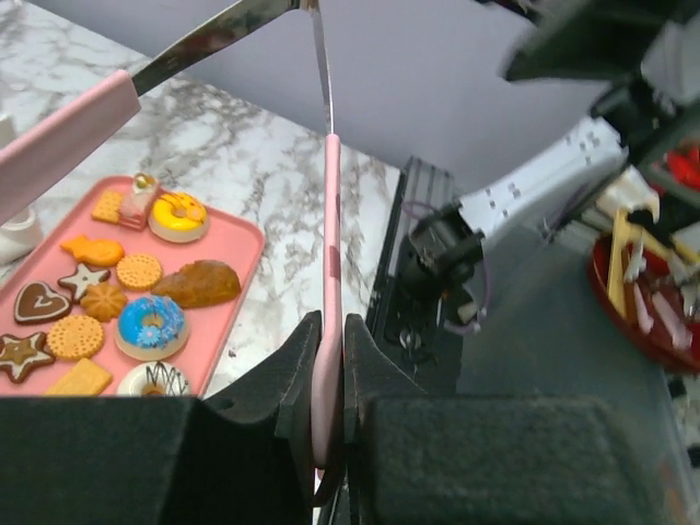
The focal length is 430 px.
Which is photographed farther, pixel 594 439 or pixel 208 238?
pixel 208 238

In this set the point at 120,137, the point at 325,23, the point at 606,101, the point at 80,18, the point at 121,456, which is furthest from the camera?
the point at 80,18

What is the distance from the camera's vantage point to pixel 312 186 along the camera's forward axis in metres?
0.685

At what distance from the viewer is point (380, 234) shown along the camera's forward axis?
2.216ft

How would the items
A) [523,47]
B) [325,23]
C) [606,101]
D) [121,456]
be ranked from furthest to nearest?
[325,23], [606,101], [523,47], [121,456]

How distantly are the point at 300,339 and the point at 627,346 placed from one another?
78.9 cm

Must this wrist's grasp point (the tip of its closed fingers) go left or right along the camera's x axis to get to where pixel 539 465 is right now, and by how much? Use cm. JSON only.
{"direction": "right", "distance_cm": 2.0}

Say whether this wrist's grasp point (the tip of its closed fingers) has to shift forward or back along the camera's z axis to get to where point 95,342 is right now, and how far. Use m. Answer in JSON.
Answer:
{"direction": "forward", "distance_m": 0.271}

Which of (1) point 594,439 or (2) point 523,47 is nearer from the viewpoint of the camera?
(1) point 594,439

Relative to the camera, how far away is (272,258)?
575 millimetres

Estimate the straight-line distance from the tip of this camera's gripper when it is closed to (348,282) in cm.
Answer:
44.7

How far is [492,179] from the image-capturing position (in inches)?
32.09

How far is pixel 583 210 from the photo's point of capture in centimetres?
78.7

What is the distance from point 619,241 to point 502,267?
10.60 inches

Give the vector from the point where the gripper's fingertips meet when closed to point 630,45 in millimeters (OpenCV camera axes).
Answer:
(121, -111, 26)

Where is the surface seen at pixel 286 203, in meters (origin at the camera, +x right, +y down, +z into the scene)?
(-0.101, -0.095, 0.642)

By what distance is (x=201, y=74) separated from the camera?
77.0 cm

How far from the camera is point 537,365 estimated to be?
628 mm

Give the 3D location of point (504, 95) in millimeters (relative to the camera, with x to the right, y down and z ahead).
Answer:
(247, -281, 696)

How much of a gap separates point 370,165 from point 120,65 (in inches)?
17.44

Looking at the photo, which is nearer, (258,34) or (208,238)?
(208,238)

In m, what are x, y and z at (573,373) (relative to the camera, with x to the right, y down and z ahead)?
(0.333, 0.160, 0.645)

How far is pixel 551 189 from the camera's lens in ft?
1.616

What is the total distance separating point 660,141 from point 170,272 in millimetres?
580

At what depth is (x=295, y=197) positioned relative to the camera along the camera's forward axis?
65.8 cm

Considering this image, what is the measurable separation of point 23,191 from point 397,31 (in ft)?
2.071

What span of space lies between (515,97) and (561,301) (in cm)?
35.1
